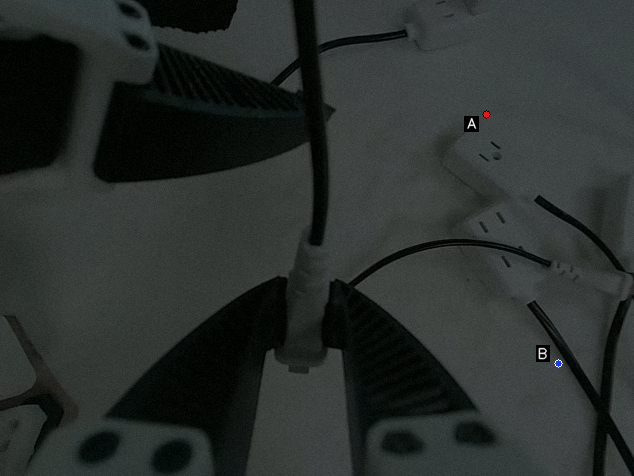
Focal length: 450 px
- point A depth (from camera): 30.0cm
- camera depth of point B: 24.5cm
